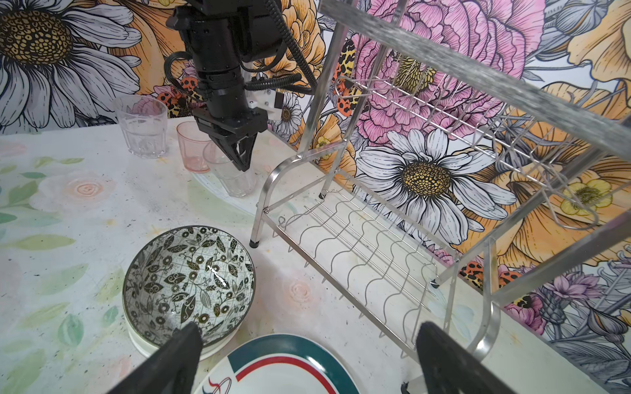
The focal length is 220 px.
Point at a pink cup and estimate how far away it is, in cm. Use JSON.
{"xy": [193, 146], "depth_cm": 42.6}
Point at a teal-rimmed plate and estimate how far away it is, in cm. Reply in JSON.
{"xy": [284, 361], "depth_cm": 26.7}
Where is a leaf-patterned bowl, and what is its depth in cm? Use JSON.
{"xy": [188, 283], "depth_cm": 25.9}
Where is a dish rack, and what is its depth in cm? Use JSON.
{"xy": [375, 238], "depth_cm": 51.6}
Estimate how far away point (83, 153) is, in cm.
41.1
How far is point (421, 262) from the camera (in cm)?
51.3
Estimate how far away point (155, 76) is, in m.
0.56
